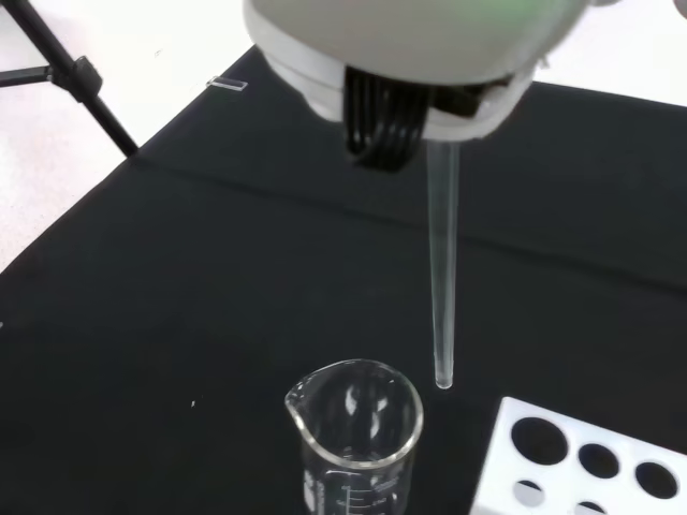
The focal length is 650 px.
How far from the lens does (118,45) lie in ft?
7.94

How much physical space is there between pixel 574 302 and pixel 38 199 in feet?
5.37

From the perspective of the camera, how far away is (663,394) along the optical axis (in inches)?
18.73

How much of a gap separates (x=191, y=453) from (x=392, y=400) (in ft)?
0.50

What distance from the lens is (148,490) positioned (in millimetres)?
418

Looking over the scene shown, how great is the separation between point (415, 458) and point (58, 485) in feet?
0.75

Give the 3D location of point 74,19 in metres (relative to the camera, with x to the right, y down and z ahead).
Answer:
(-1.059, -0.933, 2.582)

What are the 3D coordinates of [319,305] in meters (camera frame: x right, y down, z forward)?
(-0.022, 0.039, 0.538)

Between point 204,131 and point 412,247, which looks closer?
point 412,247

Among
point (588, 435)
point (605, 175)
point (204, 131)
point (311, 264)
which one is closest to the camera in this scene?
point (588, 435)

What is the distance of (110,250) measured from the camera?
1.919 ft

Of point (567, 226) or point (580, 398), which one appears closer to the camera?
point (580, 398)

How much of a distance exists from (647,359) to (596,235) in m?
0.14

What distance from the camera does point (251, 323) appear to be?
52.2cm

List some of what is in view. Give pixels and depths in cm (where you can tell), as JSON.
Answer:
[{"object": "clear glass beaker", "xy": [359, 438]}, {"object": "glass rod", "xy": [442, 269]}, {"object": "white test tube rack", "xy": [586, 461], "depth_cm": 34.6}]

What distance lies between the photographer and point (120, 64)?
91.24 inches

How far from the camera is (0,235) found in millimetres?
1690

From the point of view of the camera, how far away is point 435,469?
43.0cm
